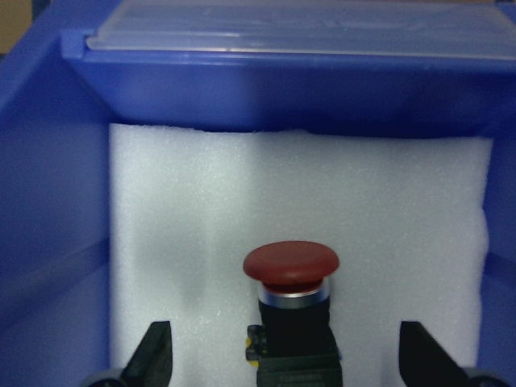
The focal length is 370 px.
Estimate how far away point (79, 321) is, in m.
0.150
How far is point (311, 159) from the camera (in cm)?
16.7
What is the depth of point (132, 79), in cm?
13.9
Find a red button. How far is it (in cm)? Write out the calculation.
Position in the image: (293, 266)
Edges: (243, 266), (338, 266)
Size in the image = 338 - 243 = 95 px
Physical size ≈ 3.7 cm
Distance = focal length · physical size / size in the image = 370 · 3.7 / 95 = 14.4 cm
